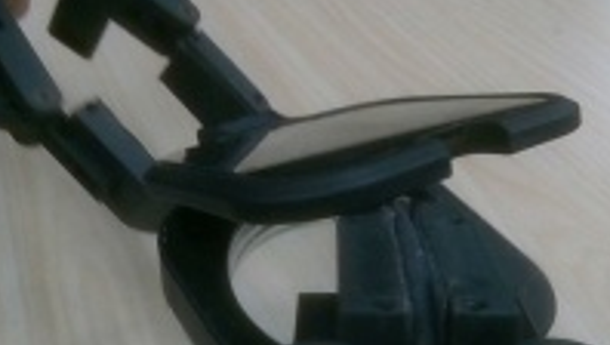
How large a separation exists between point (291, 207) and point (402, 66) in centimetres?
29.5

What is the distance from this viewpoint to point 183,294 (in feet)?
0.448

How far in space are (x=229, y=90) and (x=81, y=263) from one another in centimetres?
9.0

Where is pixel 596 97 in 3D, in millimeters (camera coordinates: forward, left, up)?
(378, -167, 43)

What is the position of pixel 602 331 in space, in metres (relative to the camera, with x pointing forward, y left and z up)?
(0.245, -0.113, -0.060)

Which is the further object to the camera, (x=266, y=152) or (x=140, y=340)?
(x=140, y=340)

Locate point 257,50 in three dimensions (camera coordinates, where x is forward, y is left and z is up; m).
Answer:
(0.382, 0.026, 0.068)

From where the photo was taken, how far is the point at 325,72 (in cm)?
37.2

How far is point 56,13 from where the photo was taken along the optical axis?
0.238 metres

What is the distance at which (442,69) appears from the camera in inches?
15.18

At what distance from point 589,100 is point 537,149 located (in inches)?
2.67

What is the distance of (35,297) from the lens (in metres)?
0.239

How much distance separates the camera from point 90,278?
248 mm

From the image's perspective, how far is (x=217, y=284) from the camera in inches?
5.42

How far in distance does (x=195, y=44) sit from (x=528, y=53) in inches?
10.16

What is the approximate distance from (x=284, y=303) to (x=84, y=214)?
0.091 meters

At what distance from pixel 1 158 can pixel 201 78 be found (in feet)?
0.402

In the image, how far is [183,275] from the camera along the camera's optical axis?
0.140 meters

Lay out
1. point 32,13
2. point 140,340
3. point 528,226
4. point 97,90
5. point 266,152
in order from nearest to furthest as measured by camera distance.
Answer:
point 266,152 → point 140,340 → point 528,226 → point 97,90 → point 32,13

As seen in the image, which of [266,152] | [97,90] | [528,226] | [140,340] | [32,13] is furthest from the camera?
[32,13]

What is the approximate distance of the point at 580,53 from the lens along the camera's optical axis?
417 millimetres

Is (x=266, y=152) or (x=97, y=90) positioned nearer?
(x=266, y=152)
